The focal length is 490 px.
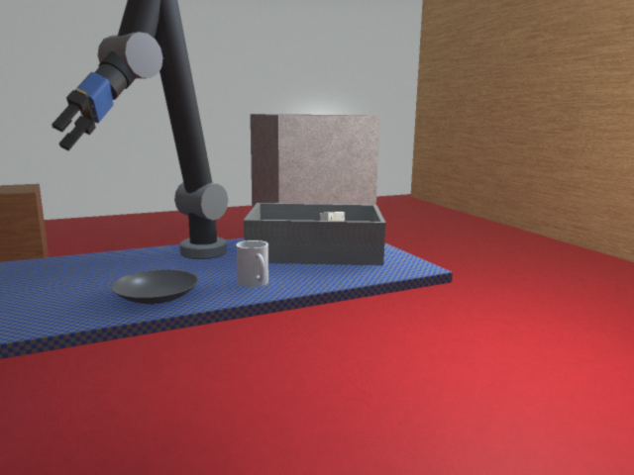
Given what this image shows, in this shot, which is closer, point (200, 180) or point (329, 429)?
point (200, 180)

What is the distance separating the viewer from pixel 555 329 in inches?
104.08

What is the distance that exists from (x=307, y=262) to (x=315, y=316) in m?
1.47

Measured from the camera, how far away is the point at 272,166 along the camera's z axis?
280.8 centimetres

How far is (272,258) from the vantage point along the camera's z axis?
4.399ft

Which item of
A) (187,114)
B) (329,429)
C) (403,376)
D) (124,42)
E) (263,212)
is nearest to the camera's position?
(124,42)

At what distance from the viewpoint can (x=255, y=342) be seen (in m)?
2.44

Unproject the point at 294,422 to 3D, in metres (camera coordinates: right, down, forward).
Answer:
(-0.083, 0.685, 1.822)

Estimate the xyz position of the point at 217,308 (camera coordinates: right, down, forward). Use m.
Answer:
(-0.210, 0.149, 1.035)

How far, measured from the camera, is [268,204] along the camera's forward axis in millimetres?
1556

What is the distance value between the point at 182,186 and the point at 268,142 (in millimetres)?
1511

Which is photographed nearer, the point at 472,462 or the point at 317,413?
the point at 472,462

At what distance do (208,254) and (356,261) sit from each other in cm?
41.0

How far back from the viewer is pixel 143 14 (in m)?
1.13

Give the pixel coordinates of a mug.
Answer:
[253,263]

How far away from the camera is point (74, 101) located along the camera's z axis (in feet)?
3.37

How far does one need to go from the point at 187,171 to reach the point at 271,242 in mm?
296

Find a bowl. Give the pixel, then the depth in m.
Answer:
[155, 286], 1.141 m

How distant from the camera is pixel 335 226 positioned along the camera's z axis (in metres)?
1.31
